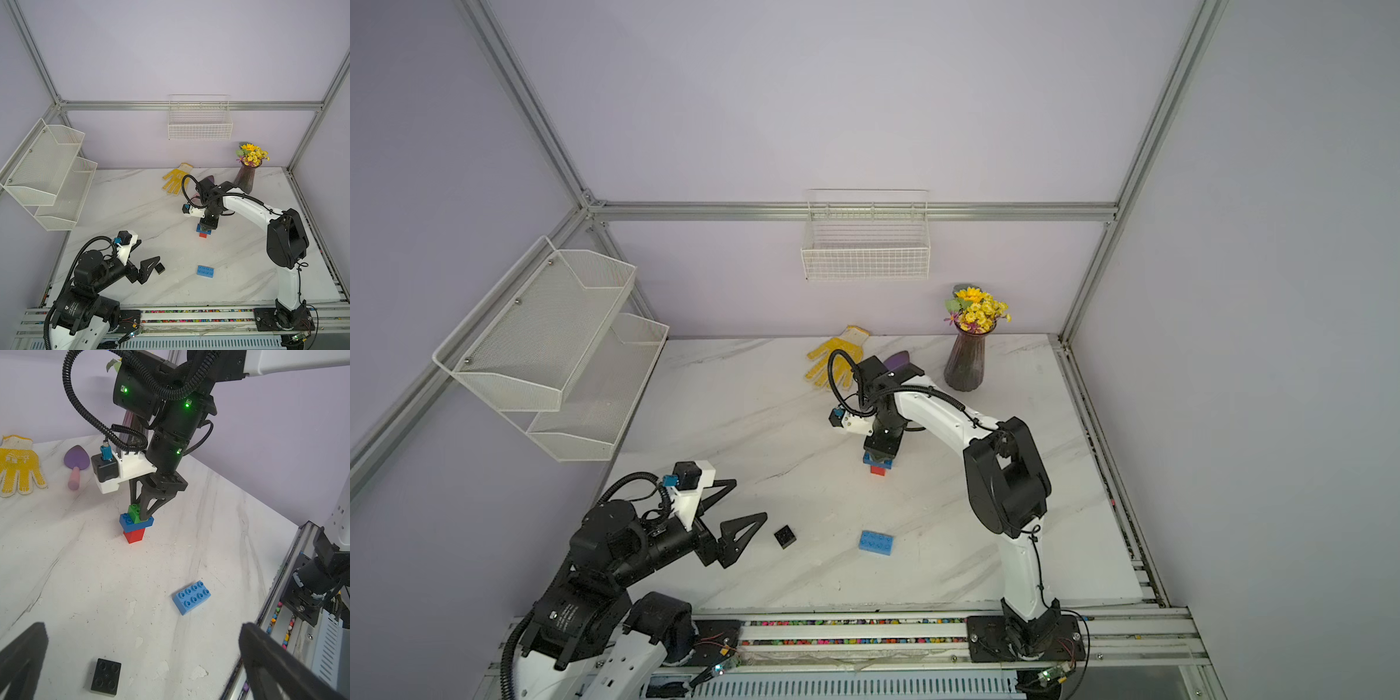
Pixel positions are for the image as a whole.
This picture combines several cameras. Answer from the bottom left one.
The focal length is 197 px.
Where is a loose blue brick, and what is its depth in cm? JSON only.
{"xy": [191, 597], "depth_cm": 35.2}
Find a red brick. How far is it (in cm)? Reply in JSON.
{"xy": [133, 535], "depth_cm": 41.2}
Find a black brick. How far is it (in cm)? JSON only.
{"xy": [106, 675], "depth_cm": 24.9}
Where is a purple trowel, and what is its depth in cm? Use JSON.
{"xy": [76, 462], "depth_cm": 56.6}
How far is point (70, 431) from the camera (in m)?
0.676
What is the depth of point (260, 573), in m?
0.459
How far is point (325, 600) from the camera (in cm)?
42.3
